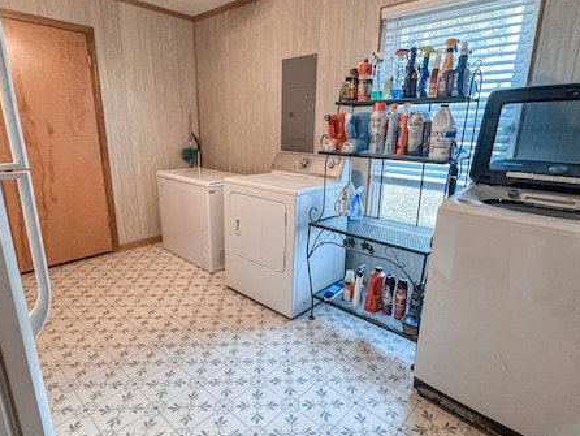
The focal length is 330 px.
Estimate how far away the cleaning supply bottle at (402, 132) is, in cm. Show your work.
Edges: (404, 108), (400, 156)
True size ≈ 26.1 cm
Apparent size = √((404 - 400)² + (156 - 108)²) = 48 px
Depth = focal length × true size / apparent size = 330 × 26.1 / 48 = 179.4 cm
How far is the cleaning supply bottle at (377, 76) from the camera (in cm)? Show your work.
Edges: (378, 53), (376, 100)
True size ≈ 28.6 cm
Apparent size = √((378 - 376)² + (100 - 53)²) = 47 px
Depth = focal length × true size / apparent size = 330 × 28.6 / 47 = 200.8 cm
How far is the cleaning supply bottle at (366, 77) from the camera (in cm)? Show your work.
Edges: (365, 58), (365, 101)
True size ≈ 25.9 cm
Apparent size = 101 - 58 = 43 px
Depth = focal length × true size / apparent size = 330 × 25.9 / 43 = 198.8 cm
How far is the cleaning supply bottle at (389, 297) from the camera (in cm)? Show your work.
Edges: (390, 274), (385, 314)
True size ≈ 24.9 cm
Apparent size = √((390 - 385)² + (314 - 274)²) = 40 px
Depth = focal length × true size / apparent size = 330 × 24.9 / 40 = 205.4 cm
